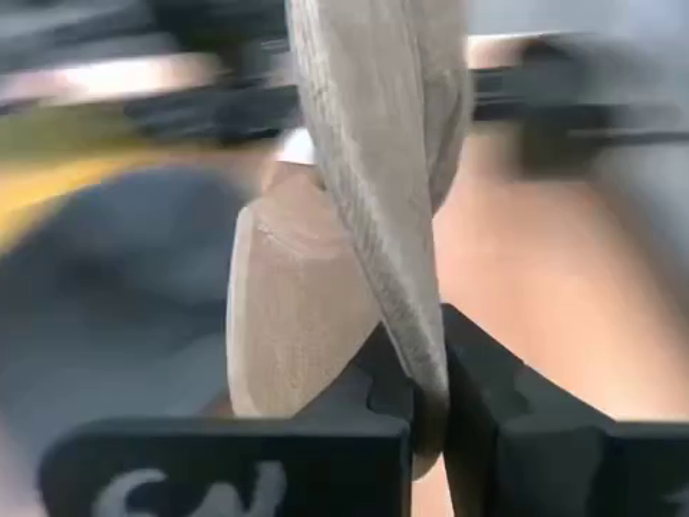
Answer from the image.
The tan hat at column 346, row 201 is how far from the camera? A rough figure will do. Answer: about 7 centimeters
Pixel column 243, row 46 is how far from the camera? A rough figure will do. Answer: about 45 centimeters
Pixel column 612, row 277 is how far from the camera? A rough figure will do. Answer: about 37 centimeters
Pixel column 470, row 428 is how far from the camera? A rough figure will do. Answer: about 7 centimeters
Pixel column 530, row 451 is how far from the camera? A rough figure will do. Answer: about 5 centimeters
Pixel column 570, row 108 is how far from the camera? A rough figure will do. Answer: about 37 centimeters
